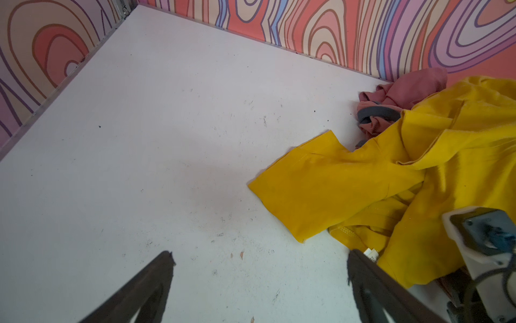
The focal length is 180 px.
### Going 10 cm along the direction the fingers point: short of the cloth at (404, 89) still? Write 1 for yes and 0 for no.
1

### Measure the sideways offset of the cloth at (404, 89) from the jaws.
right 29.9 cm

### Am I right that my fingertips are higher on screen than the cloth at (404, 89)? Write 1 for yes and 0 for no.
0

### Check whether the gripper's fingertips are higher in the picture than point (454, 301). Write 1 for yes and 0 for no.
1

